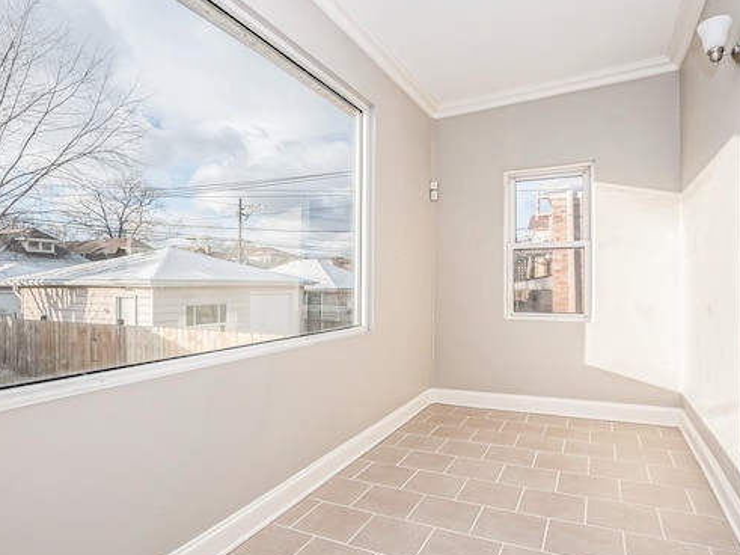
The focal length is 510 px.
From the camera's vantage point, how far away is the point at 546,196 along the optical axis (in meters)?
4.53

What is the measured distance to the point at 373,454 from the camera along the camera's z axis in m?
3.36

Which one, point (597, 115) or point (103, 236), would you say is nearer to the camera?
point (103, 236)

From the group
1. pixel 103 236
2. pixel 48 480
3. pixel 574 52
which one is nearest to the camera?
pixel 48 480

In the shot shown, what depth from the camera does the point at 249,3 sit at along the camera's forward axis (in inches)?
91.6

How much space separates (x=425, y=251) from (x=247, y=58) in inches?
99.9

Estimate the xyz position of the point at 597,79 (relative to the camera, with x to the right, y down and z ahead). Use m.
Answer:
(1.82, -1.59, 4.21)

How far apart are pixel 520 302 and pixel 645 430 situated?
1351 millimetres

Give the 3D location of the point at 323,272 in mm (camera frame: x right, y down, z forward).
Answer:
(-294, -32, 3174)

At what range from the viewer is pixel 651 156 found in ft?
13.4

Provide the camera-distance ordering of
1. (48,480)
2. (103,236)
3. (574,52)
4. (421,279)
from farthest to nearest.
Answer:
(421,279) > (574,52) > (103,236) > (48,480)

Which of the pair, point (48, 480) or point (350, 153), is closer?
point (48, 480)

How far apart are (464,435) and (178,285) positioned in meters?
2.51

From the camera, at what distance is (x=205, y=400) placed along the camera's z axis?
208cm

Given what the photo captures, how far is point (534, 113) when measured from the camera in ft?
14.7

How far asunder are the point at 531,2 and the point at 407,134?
1.35m

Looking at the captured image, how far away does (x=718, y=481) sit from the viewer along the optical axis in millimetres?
2768

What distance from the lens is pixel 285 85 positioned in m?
2.79

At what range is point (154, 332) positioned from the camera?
77.2 inches

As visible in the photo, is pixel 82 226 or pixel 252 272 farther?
pixel 252 272

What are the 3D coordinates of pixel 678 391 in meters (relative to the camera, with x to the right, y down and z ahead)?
(2.37, 0.88, 4.05)

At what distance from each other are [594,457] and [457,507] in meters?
1.25

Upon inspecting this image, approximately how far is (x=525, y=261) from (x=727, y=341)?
199 cm
